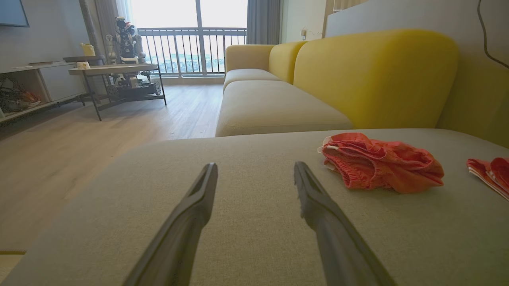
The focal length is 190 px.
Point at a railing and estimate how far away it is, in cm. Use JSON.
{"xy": [184, 49], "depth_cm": 376.1}
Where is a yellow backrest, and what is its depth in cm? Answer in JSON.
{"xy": [379, 74], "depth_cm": 71.8}
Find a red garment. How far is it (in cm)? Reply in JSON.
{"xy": [375, 163], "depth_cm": 28.5}
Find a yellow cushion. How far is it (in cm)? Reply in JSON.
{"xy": [285, 51], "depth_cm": 194.4}
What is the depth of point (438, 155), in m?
0.423
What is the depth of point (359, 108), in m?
0.823
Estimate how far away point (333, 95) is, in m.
1.028
